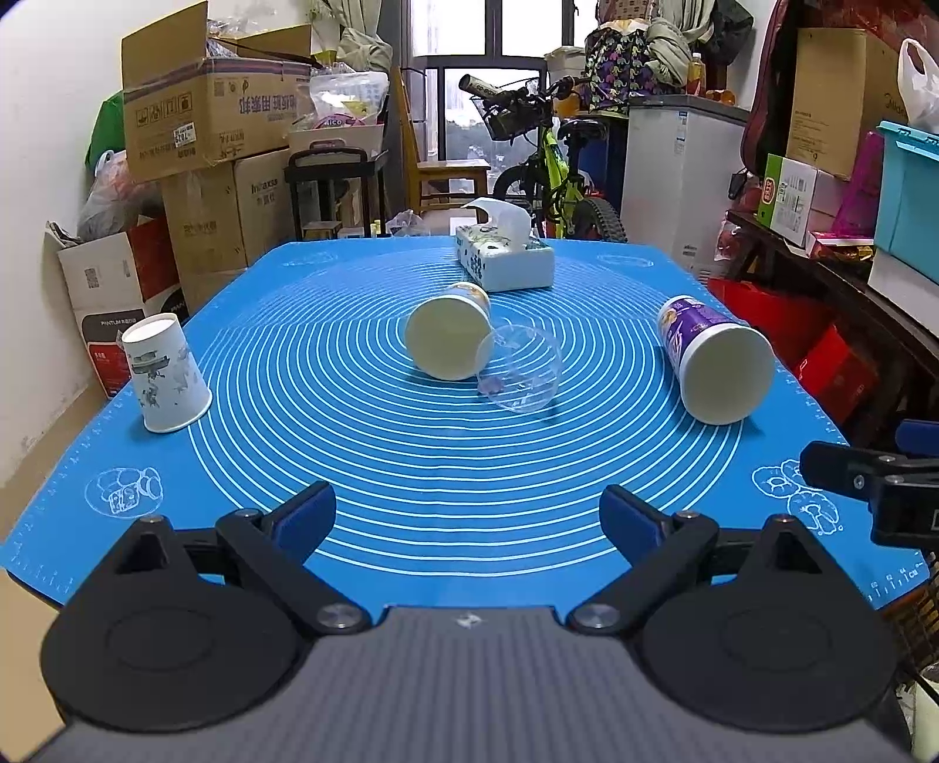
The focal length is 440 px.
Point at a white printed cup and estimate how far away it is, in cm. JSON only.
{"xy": [448, 329], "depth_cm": 34.0}
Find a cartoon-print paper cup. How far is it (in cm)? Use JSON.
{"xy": [171, 390], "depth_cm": 28.7}
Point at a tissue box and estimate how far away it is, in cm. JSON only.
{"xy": [484, 253], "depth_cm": 49.5}
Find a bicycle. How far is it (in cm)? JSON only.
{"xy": [581, 213], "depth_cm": 98.9}
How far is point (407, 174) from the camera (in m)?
1.855
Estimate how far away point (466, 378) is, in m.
0.365
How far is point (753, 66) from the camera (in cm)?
128.5
